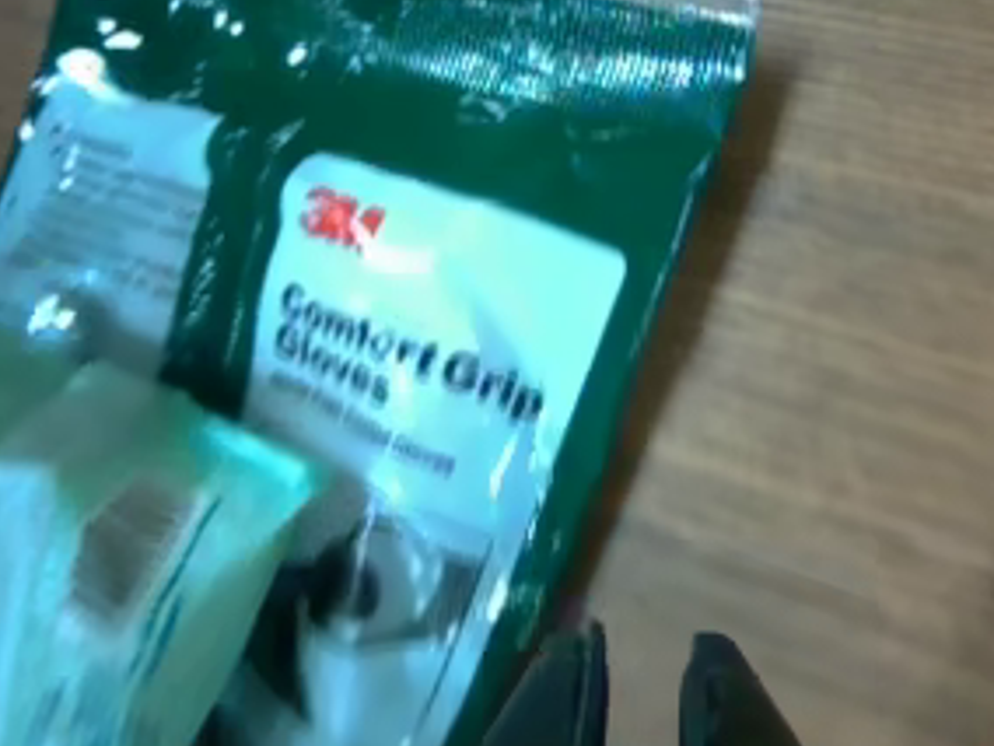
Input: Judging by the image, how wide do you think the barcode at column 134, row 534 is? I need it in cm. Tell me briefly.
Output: Somewhere near 1.4 cm.
